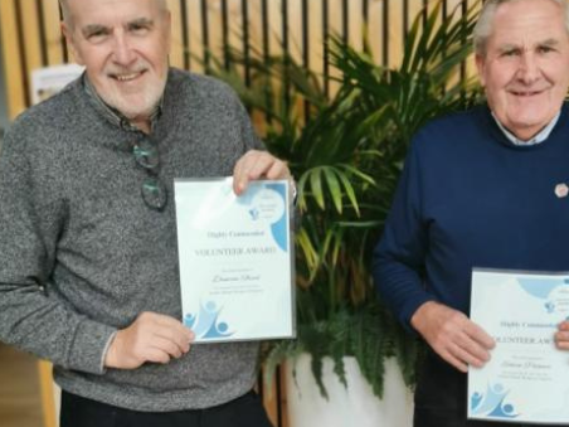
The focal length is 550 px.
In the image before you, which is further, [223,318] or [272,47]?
[272,47]

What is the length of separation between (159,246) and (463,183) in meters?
0.62

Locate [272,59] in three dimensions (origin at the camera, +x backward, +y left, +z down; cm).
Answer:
(-205, 4, -58)

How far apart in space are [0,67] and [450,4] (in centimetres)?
477

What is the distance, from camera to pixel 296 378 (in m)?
1.83

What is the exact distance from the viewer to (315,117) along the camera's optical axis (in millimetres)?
1782

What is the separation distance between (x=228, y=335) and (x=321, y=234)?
0.74 metres

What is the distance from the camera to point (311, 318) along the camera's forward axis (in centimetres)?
187

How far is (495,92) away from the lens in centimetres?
110

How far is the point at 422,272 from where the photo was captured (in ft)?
4.29

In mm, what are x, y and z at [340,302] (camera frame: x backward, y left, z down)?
(-1911, -196, 309)

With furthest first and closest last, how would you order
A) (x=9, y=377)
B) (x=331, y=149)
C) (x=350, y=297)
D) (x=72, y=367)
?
1. (x=9, y=377)
2. (x=350, y=297)
3. (x=331, y=149)
4. (x=72, y=367)

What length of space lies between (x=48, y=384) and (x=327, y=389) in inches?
50.6

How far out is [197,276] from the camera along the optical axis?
1054 millimetres

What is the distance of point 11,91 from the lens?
7.53 ft

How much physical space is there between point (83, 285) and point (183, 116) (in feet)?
1.22

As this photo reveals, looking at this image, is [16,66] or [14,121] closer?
[14,121]

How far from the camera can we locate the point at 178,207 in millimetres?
1021

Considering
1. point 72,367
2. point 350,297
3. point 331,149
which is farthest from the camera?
point 350,297

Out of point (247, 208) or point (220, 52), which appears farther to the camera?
point (220, 52)

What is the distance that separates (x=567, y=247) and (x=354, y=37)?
1.41 meters

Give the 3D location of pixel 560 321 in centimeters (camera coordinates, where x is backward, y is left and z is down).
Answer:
(-102, -52, 21)

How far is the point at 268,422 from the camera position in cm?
125
